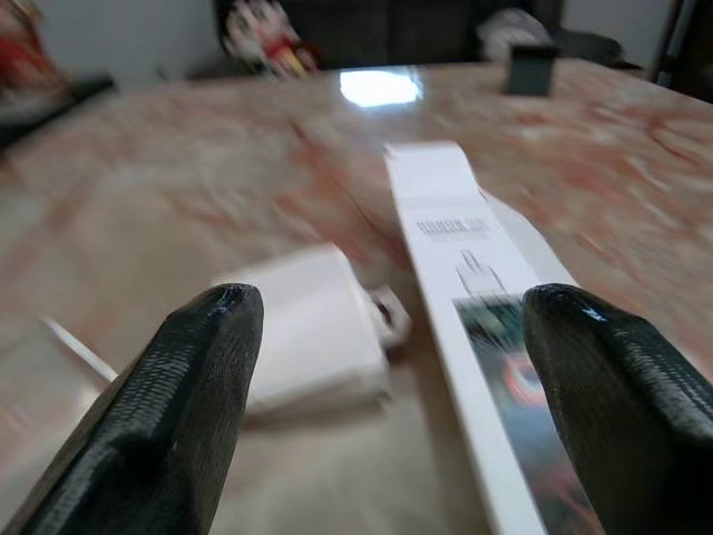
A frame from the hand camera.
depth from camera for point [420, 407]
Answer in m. 0.204 m
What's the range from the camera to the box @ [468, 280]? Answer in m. 0.217 m
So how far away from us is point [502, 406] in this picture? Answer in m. 0.159 m
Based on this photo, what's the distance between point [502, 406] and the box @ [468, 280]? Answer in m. 0.072 m
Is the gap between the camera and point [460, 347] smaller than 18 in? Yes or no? yes
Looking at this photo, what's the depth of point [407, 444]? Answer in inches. 7.5 in
